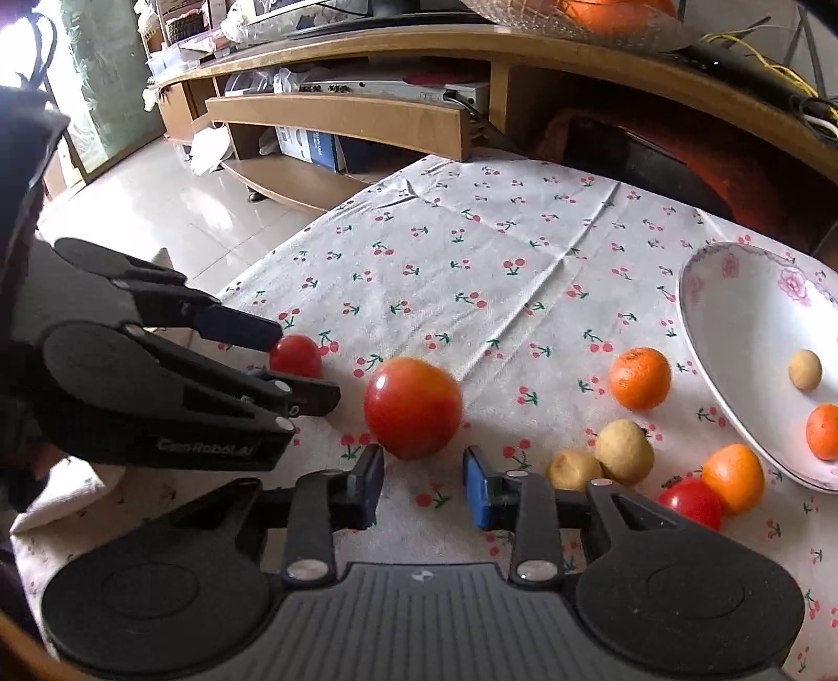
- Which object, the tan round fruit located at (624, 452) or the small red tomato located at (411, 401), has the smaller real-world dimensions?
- The tan round fruit
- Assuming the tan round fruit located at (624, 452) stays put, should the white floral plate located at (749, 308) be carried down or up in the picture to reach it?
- Down
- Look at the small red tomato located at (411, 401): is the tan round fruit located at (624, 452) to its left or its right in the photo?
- Right
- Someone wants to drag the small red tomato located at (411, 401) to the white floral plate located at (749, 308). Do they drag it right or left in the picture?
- Right
